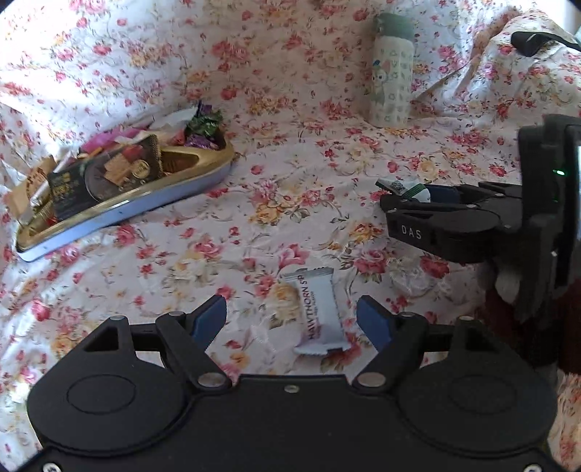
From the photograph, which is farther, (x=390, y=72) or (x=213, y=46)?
(x=390, y=72)

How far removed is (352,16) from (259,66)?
16.3 centimetres

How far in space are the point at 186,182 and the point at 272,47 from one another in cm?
24.7

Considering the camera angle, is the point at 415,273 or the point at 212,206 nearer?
the point at 415,273

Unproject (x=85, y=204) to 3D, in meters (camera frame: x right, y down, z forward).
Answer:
(-0.208, -0.032, 0.211)

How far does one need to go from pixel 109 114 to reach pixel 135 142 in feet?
0.632

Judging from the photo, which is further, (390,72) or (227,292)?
(390,72)

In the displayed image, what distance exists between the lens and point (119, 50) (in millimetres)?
237

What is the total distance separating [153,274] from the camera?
0.202 meters

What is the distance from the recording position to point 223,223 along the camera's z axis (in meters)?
0.238

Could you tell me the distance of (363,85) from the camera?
0.394 metres

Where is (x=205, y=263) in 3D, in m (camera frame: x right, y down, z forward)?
(-0.070, 0.022, 0.210)

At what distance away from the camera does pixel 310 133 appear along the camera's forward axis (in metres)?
0.342

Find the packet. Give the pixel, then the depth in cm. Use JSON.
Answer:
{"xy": [403, 188], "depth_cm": 22.8}

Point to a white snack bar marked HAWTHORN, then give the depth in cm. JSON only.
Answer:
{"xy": [321, 312], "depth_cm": 16.7}

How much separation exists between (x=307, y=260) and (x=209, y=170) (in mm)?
127

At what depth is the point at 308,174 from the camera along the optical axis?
279 millimetres

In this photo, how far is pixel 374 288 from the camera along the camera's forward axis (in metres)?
0.192

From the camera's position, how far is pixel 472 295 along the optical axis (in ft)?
0.595

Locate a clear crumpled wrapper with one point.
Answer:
[412, 278]
